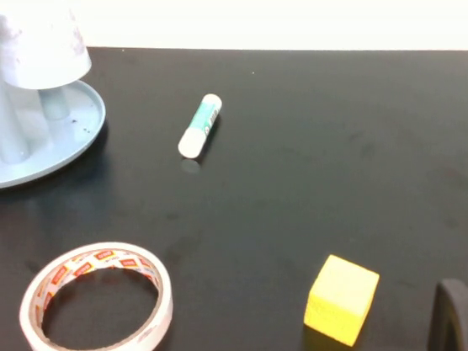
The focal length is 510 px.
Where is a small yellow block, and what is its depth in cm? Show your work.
Position in the image: (341, 295)
Edge pixels: (325, 333), (355, 264)
Apparent size = sqrt((355 - 325)^2 + (333 - 264)^2) = 75 px
True size ≈ 5.1 cm
Distance = focal length * true size / apparent size = 510 * 5.1 / 75 = 34.7 cm
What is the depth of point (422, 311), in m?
0.38
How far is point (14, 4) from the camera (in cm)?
40.8
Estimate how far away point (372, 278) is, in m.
0.35
